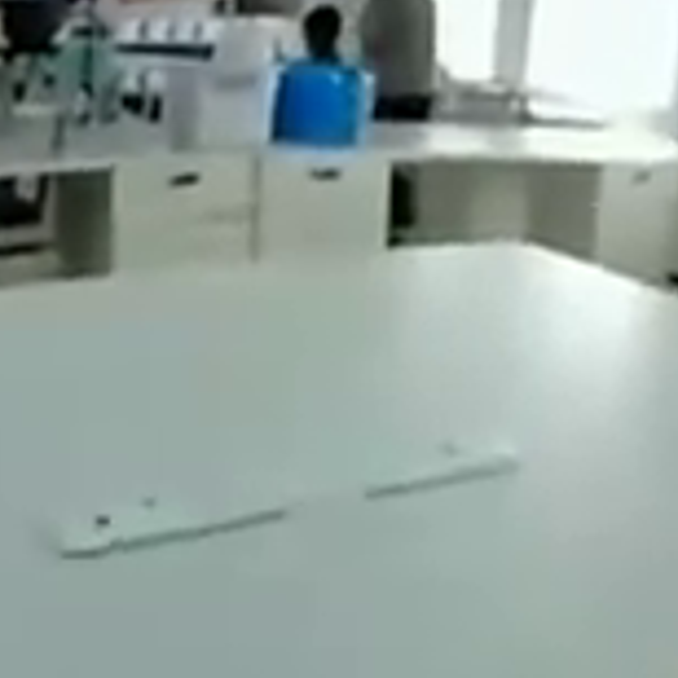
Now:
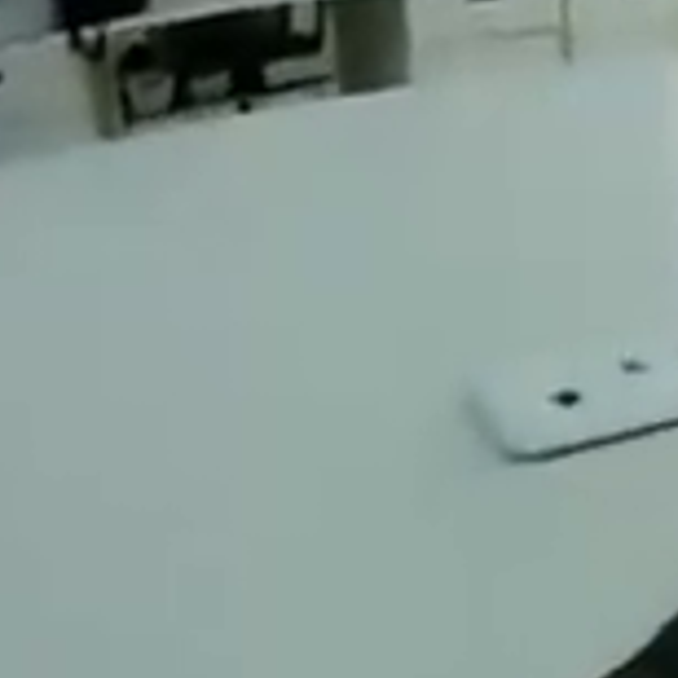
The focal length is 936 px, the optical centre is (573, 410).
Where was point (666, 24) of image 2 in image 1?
[351, 217]
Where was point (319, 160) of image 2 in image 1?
out of view
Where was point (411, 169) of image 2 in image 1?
[61, 354]
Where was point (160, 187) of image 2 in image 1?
out of view
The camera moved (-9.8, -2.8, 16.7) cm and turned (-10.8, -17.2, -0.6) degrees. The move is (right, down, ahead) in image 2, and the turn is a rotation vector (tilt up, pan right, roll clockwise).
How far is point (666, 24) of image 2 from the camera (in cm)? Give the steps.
In image 1: (351, 217)
Lens distortion: too large to triangulate
Estimated depth ≈ 226.9 cm
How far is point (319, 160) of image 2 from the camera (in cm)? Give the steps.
In image 1: out of view, so can't triangulate
Estimated depth ≈ 67.1 cm
